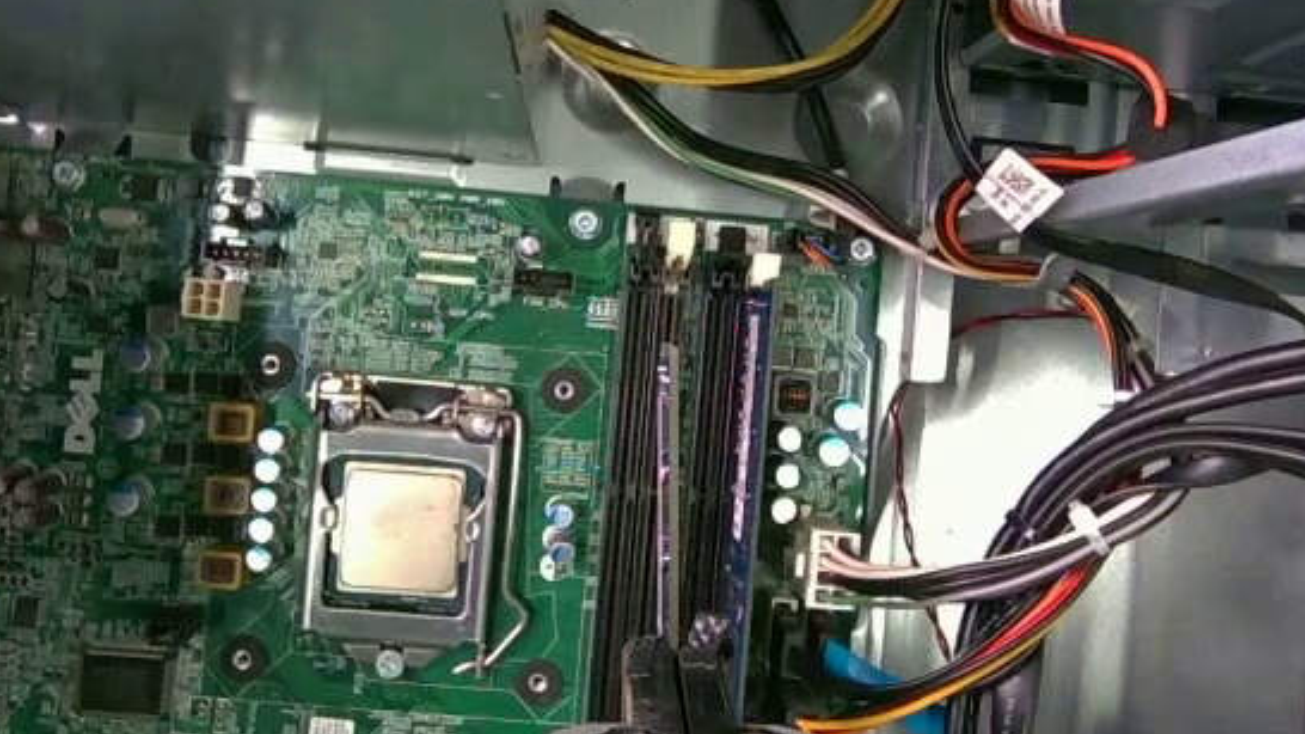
For a two-finger grasp, how wide is the CPU socket?
=> I'd put it at 4.6 centimeters.
The CPU socket — how long is it?
=> My estimate is 6.7 centimeters.
Give me the depth of the motherboard.
=> Roughly 23.6 centimeters.
